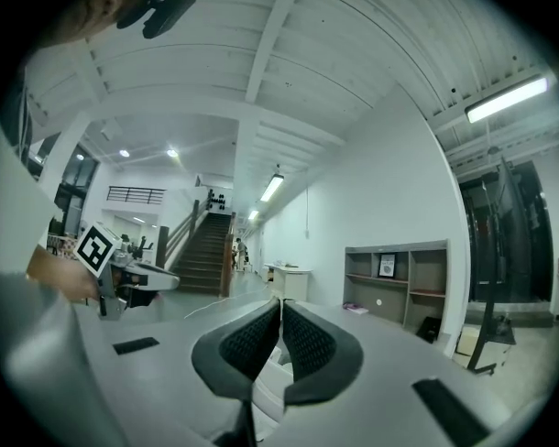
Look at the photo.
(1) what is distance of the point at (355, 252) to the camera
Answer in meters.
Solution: about 1.228 meters
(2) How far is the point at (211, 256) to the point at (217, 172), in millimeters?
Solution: about 2252 millimeters
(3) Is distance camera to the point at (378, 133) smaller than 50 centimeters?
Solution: nope
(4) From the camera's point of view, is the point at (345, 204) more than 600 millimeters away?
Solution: yep
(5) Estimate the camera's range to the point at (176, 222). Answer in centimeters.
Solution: about 304.2 centimeters
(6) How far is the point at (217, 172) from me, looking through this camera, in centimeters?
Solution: about 347.1 centimeters
